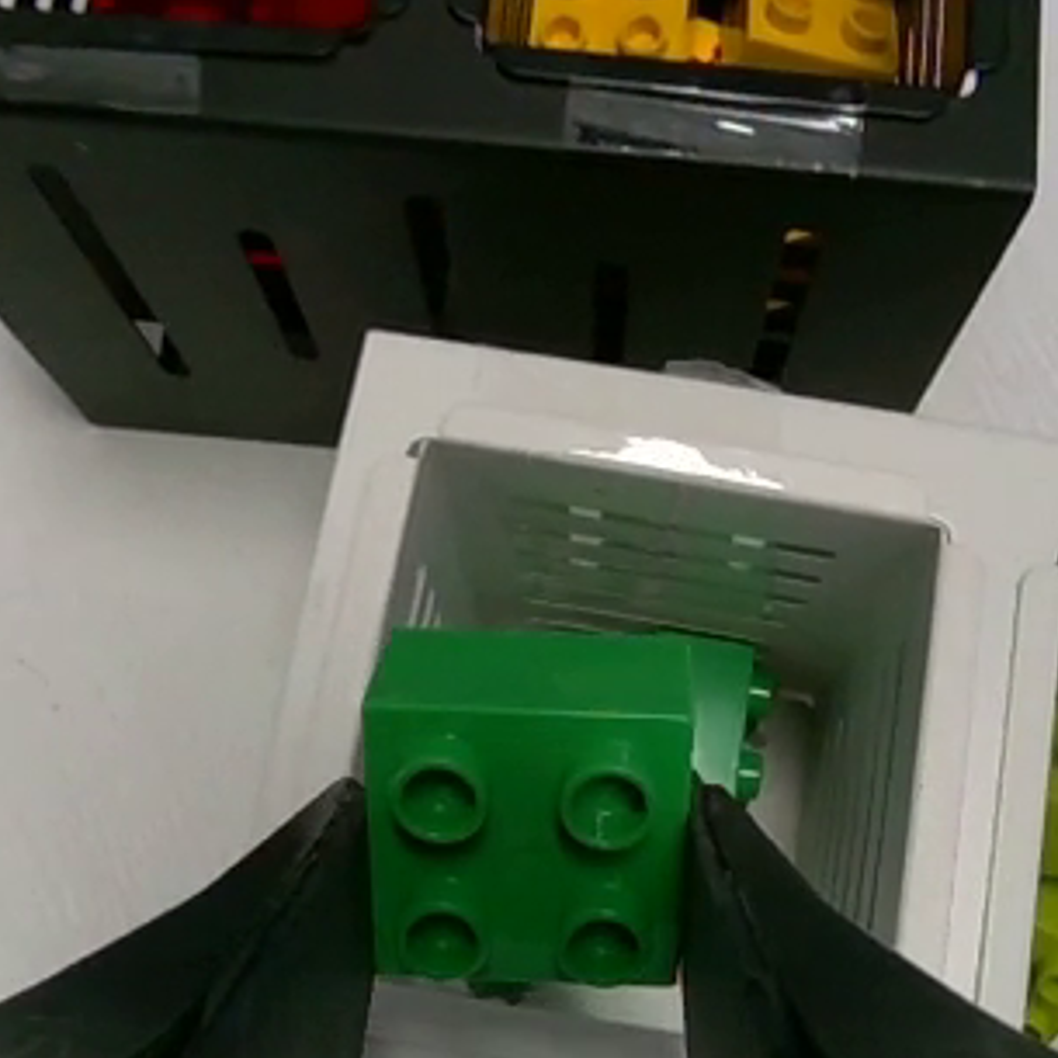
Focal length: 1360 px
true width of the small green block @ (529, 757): 32 millimetres
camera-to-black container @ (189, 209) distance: 226 millimetres
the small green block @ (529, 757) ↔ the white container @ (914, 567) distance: 86 millimetres
